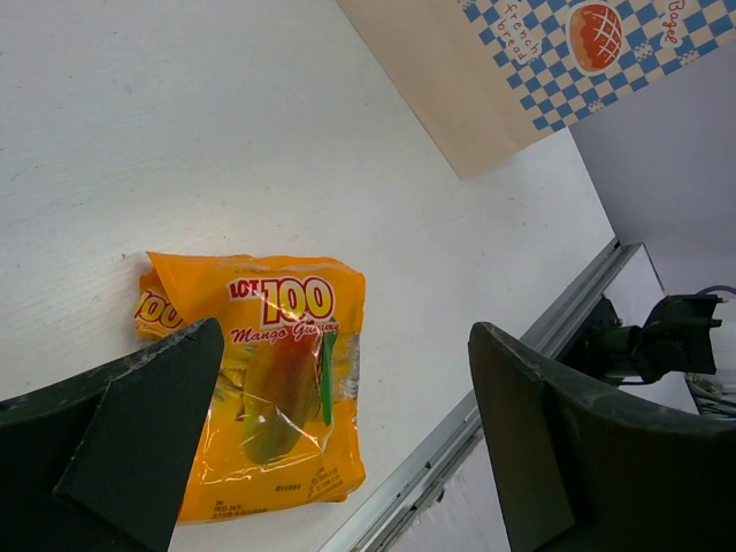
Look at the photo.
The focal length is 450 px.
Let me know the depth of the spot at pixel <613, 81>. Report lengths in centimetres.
37.5 cm

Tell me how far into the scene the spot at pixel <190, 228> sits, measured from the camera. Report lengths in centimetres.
31.5 cm

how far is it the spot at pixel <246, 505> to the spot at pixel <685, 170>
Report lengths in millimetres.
757 mm

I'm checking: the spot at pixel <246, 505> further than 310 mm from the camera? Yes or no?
no

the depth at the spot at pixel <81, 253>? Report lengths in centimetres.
27.1 cm

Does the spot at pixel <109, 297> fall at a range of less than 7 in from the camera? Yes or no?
no

